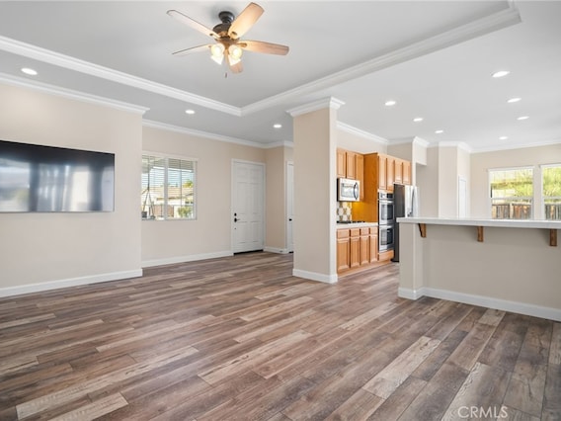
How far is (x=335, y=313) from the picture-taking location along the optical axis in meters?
3.34

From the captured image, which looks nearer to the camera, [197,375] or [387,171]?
[197,375]

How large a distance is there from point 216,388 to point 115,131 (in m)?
4.42

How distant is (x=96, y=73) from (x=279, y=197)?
487 cm

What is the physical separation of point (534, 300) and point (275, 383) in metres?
3.08

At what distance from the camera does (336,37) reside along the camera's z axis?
322 centimetres

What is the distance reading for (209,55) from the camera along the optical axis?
3.56 meters

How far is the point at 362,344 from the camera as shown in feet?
8.55

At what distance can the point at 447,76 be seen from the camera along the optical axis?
3992mm

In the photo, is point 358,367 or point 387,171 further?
point 387,171

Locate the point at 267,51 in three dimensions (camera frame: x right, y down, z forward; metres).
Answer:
(-0.14, -1.59, 2.94)

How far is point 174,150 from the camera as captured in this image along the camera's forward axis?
20.4 ft

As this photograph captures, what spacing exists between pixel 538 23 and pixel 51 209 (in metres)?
6.09

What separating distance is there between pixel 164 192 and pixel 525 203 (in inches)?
371

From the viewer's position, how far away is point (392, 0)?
2.67 metres

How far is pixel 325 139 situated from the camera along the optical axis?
4745 mm

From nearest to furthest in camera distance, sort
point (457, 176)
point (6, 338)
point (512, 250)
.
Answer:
1. point (6, 338)
2. point (512, 250)
3. point (457, 176)

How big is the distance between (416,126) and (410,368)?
559 cm

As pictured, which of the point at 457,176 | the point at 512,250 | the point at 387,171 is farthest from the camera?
the point at 457,176

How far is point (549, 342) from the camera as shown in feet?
8.75

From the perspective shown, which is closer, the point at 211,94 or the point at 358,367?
the point at 358,367

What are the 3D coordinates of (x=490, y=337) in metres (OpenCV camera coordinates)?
(1.91, 1.16, 2.77)

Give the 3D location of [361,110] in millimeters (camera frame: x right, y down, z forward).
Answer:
(1436, -1781, 5281)
